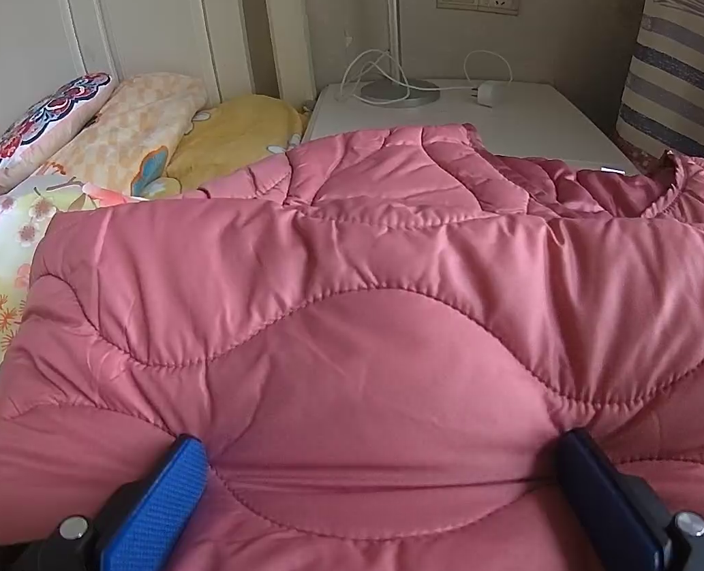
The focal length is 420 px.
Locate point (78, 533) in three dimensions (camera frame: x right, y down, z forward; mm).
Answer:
(-57, 48, 61)

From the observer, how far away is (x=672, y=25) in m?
0.446

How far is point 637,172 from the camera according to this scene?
0.540 m

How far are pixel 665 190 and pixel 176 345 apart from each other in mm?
270

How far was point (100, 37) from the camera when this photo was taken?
703 mm

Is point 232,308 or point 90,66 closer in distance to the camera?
point 232,308

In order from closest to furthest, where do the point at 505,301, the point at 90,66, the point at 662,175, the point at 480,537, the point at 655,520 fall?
the point at 655,520 → the point at 480,537 → the point at 505,301 → the point at 662,175 → the point at 90,66

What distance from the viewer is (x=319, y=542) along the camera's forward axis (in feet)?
0.292

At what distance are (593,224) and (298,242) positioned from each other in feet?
0.318

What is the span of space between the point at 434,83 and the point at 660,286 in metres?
0.789

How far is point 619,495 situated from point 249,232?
0.421 ft

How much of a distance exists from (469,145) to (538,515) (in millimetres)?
211

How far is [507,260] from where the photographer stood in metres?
0.117

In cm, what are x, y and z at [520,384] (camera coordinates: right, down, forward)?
(4.5, 2.6, 10.5)

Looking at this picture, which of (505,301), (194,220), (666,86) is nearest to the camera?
(505,301)

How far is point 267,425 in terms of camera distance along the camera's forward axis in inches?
4.22

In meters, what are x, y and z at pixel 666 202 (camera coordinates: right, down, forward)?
(0.182, -0.054, 0.194)

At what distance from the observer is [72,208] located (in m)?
0.250

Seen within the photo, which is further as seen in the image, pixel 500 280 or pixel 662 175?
pixel 662 175

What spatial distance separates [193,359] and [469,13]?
2.924ft

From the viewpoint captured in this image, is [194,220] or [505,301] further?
[194,220]

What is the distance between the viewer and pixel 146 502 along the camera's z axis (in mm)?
76

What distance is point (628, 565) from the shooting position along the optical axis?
58mm
